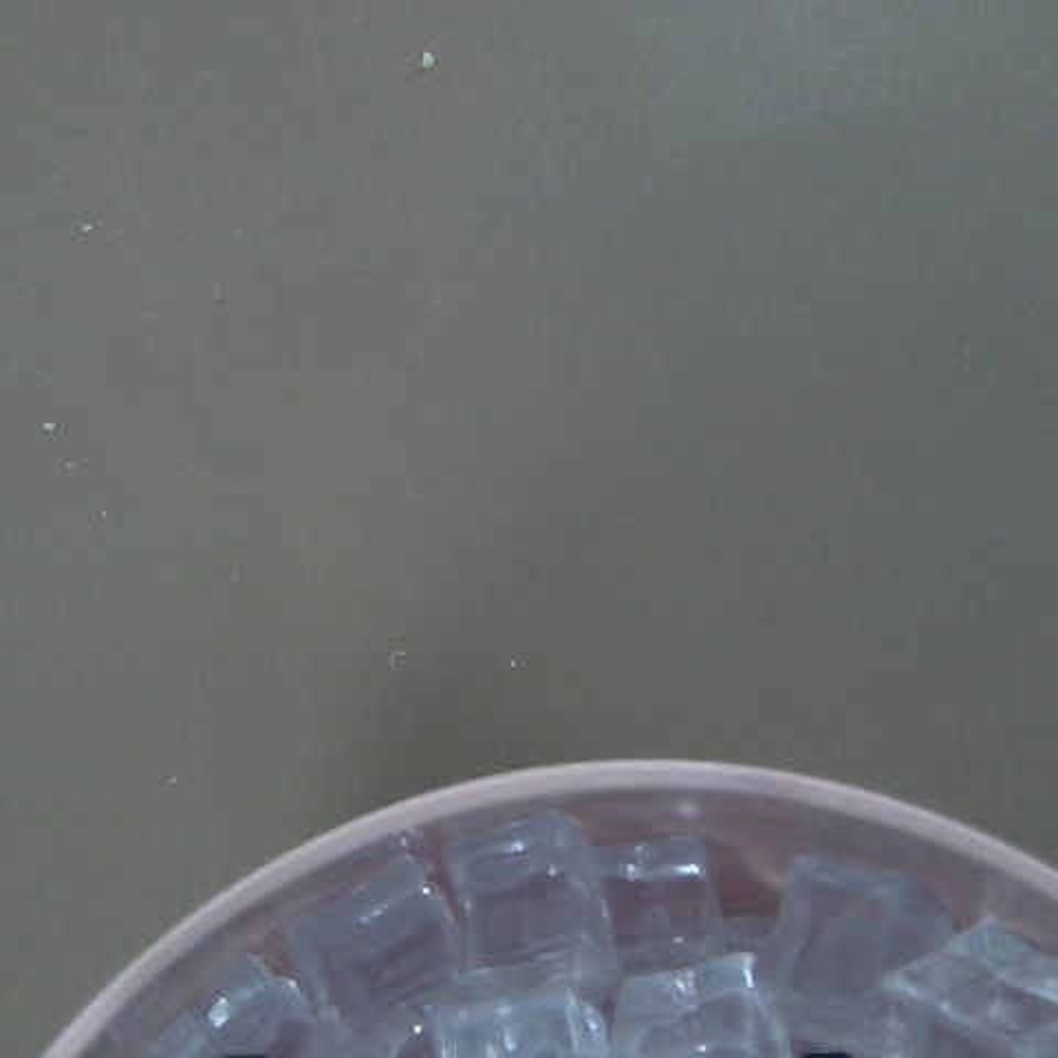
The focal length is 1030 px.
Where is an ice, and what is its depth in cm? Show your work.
Pixel: (710, 1008)
Edges: (616, 1005), (772, 1005)
Apparent size = 772 − 616 = 156 px
Real size ≈ 2.4 cm
Distance from the camera = focal length × real size ÷ apparent size = 1030 × 2.4 ÷ 156 = 15.8 cm
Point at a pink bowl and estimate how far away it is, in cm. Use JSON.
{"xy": [754, 816], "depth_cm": 16.9}
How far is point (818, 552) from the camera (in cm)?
23.0
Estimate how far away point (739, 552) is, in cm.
23.1
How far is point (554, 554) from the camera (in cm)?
23.1
